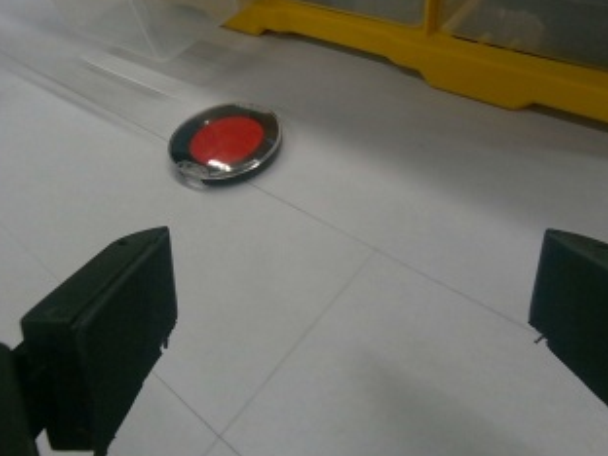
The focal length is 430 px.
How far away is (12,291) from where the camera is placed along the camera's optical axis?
0.194 meters

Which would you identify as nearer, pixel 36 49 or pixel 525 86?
pixel 525 86

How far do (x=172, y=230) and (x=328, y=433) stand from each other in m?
0.118

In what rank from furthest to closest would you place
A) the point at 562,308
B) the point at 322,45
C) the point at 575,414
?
the point at 322,45, the point at 575,414, the point at 562,308

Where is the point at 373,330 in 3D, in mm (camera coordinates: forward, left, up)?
(159, -26, -39)

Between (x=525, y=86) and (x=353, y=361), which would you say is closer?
(x=353, y=361)

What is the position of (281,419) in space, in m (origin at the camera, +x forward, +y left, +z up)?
(0.143, 0.007, -0.065)

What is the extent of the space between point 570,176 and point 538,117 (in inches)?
1.71

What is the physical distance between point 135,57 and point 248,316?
24.8cm

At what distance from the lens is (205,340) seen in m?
0.166

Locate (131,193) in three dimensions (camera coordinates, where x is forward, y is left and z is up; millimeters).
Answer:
(225, 91, 18)

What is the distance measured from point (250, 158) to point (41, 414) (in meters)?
0.167

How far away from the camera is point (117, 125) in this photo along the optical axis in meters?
0.267

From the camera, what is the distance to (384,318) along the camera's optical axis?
0.161 meters

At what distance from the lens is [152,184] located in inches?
8.98

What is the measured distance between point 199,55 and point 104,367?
0.946 ft

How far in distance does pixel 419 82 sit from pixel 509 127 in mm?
62

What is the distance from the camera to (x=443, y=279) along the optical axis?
6.62 inches

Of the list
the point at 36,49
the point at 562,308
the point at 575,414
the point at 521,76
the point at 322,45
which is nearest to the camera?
the point at 562,308

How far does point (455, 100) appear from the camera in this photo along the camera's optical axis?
9.34 inches

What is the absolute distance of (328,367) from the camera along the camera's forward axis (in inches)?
5.99

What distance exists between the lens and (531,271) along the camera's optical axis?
0.165 m

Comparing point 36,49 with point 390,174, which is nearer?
point 390,174
